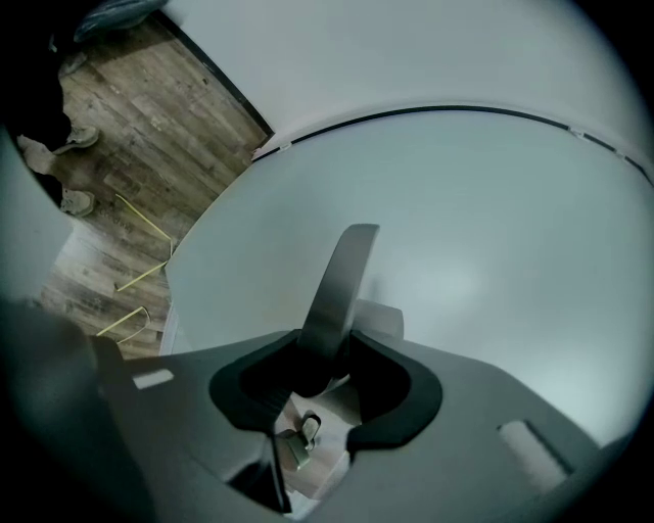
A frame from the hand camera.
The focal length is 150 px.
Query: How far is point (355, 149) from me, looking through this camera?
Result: 42.6 cm
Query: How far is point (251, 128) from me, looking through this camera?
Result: 80.3 cm
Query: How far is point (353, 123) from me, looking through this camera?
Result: 52.8 cm
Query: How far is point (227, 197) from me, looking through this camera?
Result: 67.9 cm
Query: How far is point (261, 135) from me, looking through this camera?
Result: 87.7 cm
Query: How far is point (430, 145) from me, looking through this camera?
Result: 30.5 cm
